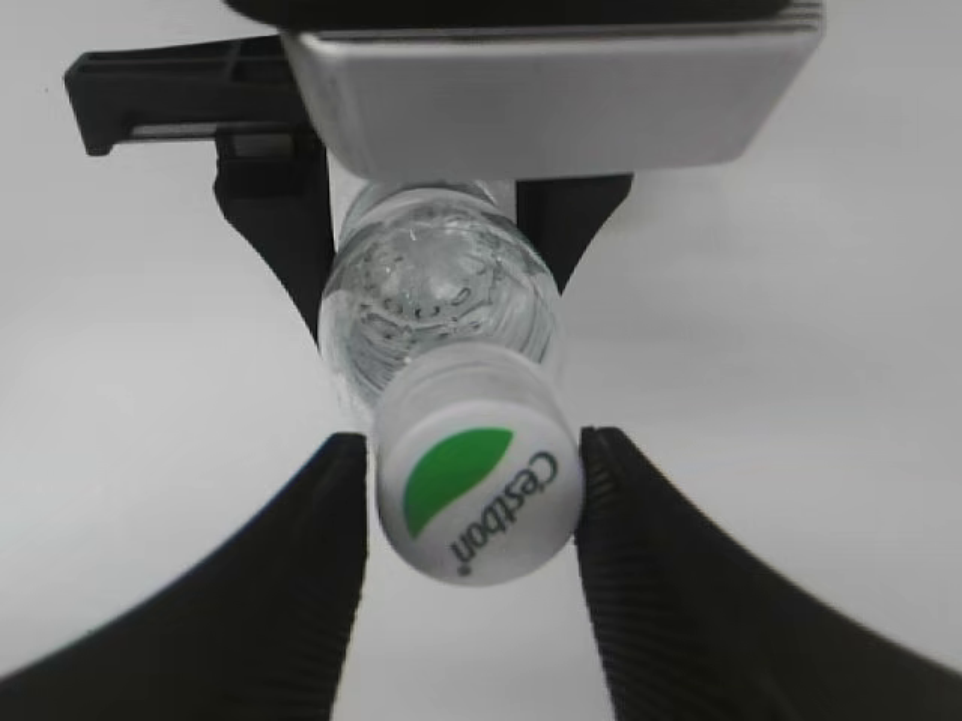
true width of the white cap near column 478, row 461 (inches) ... 1.1
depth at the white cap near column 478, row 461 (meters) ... 0.104
